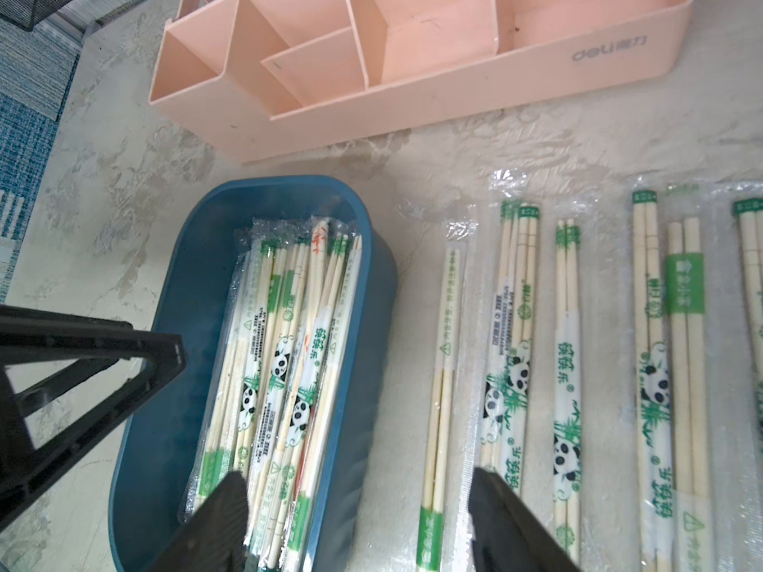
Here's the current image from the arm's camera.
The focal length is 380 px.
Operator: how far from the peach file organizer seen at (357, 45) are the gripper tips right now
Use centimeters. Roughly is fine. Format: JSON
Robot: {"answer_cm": 24}
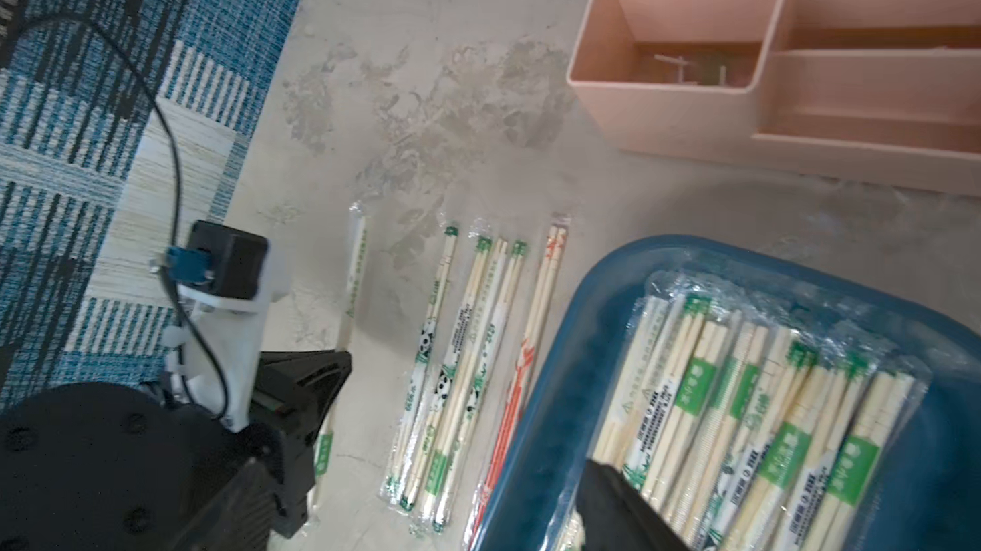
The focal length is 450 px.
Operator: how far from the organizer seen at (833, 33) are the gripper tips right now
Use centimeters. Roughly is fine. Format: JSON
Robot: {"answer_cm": 28}
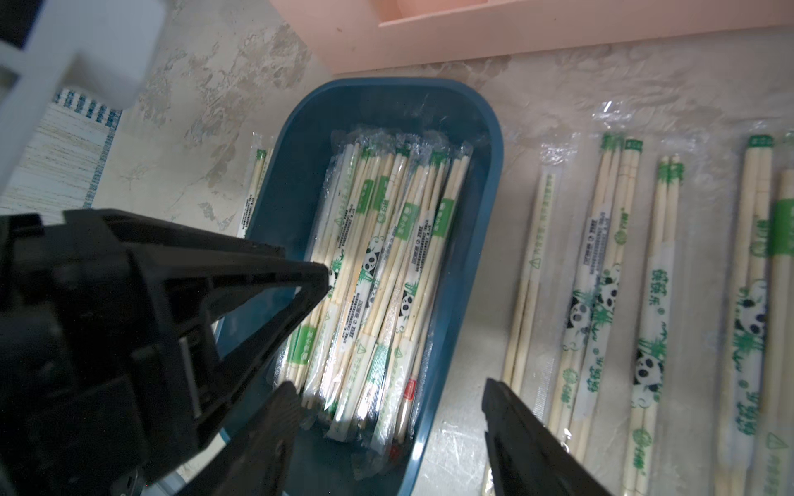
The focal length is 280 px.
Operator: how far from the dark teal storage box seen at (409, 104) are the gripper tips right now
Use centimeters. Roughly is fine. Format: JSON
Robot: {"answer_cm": 17}
